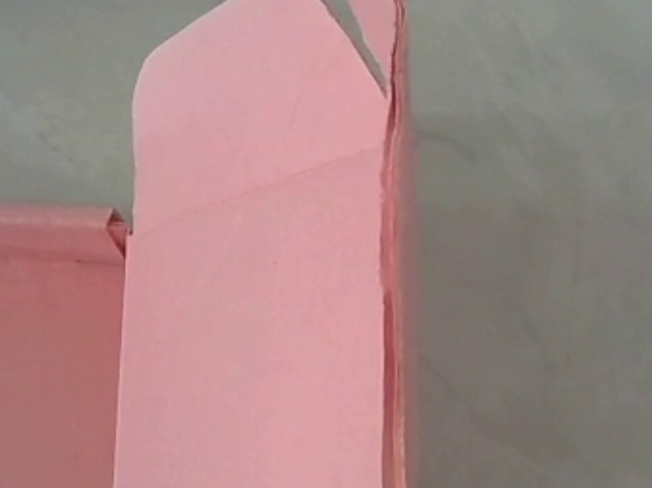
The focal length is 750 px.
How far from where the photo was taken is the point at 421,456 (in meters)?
0.229

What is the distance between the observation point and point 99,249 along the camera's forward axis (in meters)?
0.231

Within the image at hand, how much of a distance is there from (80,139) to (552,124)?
157 mm

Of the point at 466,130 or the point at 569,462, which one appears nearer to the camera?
the point at 569,462

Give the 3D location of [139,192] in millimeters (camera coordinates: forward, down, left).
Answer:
(203, -13, 48)

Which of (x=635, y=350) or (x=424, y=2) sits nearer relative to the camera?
(x=635, y=350)

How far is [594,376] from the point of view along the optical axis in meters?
0.239

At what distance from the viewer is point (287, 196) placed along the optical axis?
0.577 feet

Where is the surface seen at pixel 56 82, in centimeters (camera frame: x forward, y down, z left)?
(25.3, -5.1, 8.6)

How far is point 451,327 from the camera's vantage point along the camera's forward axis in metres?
0.241

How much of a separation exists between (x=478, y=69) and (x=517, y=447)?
0.130 m

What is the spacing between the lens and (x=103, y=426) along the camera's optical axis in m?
0.223

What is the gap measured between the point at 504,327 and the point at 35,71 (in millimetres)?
173

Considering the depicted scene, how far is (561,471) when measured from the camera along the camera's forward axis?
23.1 cm

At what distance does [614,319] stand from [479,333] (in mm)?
47

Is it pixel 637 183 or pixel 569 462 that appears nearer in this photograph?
pixel 569 462

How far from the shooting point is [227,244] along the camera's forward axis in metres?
0.185

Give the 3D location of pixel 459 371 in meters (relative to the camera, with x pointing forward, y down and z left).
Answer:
(0.237, 0.041, -0.043)

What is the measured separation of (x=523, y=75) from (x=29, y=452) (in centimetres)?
20.1

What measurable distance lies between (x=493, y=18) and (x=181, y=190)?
136 mm

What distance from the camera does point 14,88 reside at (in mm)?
252
